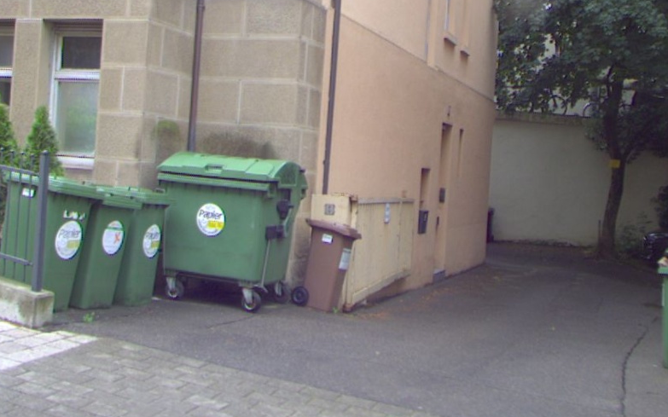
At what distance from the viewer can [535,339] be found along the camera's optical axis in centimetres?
933

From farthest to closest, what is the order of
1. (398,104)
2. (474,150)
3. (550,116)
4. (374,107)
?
1. (550,116)
2. (474,150)
3. (398,104)
4. (374,107)

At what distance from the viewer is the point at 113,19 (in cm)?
852

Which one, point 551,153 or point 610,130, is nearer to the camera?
point 610,130

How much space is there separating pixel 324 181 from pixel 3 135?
3870 millimetres

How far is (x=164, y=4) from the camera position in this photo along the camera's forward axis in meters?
8.58

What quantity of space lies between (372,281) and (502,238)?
17.7m

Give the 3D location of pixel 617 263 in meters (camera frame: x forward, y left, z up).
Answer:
(22.88, -7.60, -1.38)

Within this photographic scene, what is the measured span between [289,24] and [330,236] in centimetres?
224

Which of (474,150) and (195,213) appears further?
(474,150)

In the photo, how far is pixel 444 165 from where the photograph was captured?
53.1 ft

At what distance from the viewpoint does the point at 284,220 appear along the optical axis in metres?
8.43

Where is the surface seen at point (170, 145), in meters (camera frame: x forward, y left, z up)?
(8.96, 1.75, 0.65)

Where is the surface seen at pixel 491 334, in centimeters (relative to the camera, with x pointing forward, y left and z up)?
(946, -175, -134)

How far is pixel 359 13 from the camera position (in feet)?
35.4

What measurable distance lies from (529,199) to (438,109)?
43.6ft

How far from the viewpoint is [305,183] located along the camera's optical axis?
8775mm

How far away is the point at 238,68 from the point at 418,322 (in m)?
3.50

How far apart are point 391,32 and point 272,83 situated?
3605 millimetres

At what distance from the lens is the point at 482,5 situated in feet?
60.0

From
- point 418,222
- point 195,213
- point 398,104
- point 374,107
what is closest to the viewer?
point 195,213

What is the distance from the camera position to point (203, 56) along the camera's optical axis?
9312mm

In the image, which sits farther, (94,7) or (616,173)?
(616,173)
